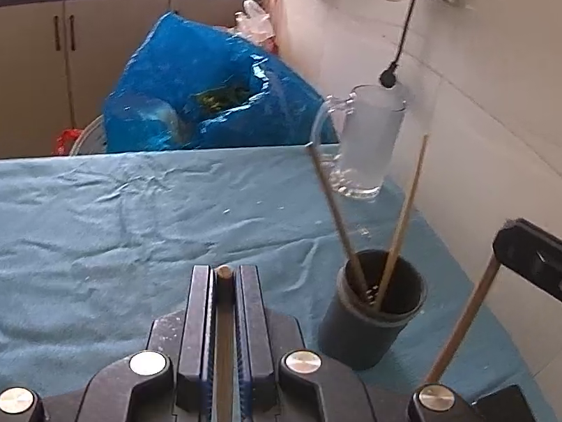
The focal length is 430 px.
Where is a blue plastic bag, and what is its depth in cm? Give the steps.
Pixel: (177, 95)
Opposite edges: (117, 84), (299, 76)
Span in the image = √((299 − 117)² + (84 − 76)²) = 182 px
Physical span ≈ 38.0 cm
Distance = focal length × physical span / span in the image = 430 × 38.0 / 182 = 89.8 cm
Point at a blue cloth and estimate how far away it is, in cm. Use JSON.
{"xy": [41, 272], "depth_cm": 44.3}
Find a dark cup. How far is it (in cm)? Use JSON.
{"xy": [355, 335], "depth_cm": 35.1}
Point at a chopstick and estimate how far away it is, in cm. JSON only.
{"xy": [405, 212], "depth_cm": 37.8}
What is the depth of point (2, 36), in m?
1.312
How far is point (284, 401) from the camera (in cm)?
7.3
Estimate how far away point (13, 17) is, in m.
1.287
